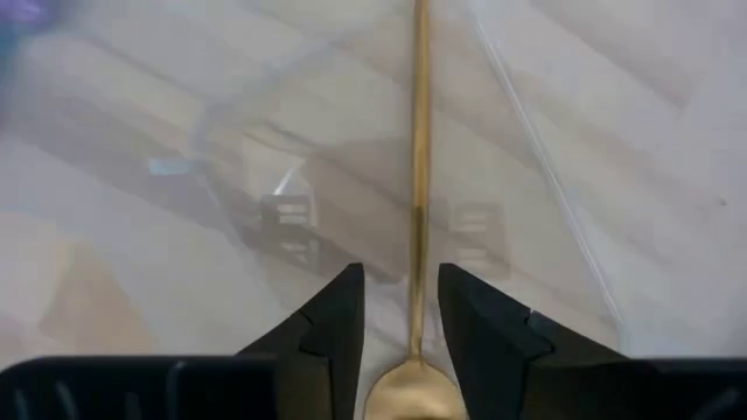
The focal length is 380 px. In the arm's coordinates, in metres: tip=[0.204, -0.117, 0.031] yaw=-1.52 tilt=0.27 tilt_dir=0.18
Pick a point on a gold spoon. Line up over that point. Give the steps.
Gold spoon: pixel (416, 210)
Where the gripper would land: (401, 248)
Gap right in the picture: about 0.006 m
Gap up in the picture: about 0.016 m
Picture right, in the arm's axes = (cos(yaw), sin(yaw)) = (cos(-1.52), sin(-1.52)) = (0.051, -0.999)
Picture up, in the arm's axes = (-sin(yaw), cos(yaw)) = (0.999, 0.051)
Move = gap right * picture right + gap up * picture up = 0.006 * (0.051, -0.999) + 0.016 * (0.999, 0.051) = (0.016, -0.005) m
Target = tip + move = (0.204, -0.117) + (0.016, -0.005) = (0.220, -0.122) m
Distance to move = sqrt(0.016^2 + (-0.005)^2) = 0.017 m
Lined up before the move (within 0.02 m)? 0.017 < 0.02, so yes
